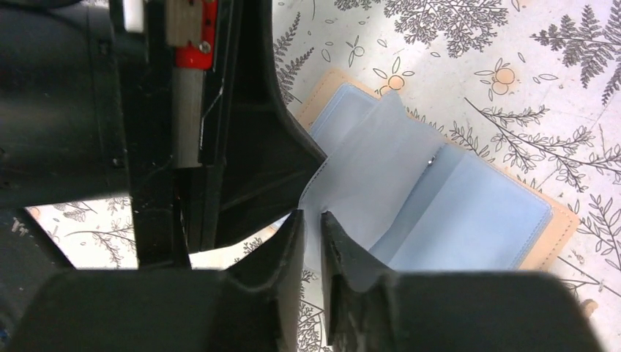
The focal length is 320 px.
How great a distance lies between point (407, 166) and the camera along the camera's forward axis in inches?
6.53

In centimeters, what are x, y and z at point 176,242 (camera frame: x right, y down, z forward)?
(-4.5, 2.0, 10.3)

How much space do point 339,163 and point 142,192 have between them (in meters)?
0.088

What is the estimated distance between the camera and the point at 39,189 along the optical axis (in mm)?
80

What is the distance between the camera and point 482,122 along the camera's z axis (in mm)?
179

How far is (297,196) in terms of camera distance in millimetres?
149

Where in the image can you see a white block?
(132, 15)

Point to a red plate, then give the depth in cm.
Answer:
(194, 59), 6.9 cm

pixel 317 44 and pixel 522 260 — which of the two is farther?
pixel 317 44

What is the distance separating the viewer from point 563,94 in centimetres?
17.3

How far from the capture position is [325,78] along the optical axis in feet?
0.660

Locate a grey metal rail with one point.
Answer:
(187, 110)

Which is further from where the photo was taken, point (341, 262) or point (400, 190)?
point (400, 190)

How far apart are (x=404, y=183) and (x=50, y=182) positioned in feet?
0.479

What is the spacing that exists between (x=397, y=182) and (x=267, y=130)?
0.081m

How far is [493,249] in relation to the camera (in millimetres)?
165

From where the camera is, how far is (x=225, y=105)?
0.080 metres

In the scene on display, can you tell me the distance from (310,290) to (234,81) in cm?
13.3

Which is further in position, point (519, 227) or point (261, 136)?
point (519, 227)

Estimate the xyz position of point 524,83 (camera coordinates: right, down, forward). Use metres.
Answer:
(0.120, -0.055, 0.178)
